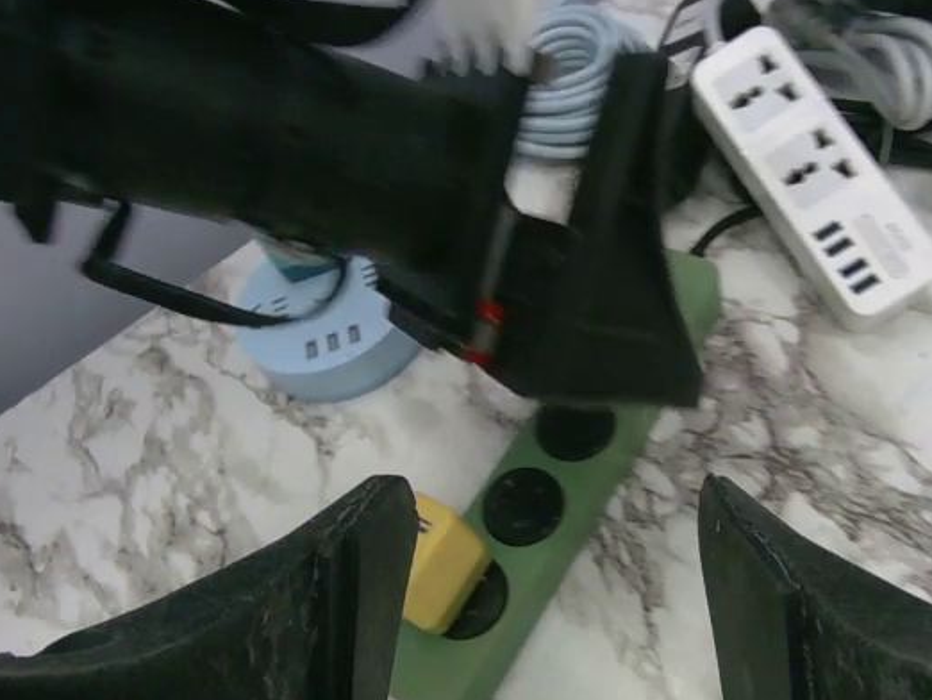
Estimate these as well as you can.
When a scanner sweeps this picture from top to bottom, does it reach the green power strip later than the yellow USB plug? Yes.
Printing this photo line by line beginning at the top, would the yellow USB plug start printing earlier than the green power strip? Yes.
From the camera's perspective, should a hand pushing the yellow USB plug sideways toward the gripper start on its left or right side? Left.
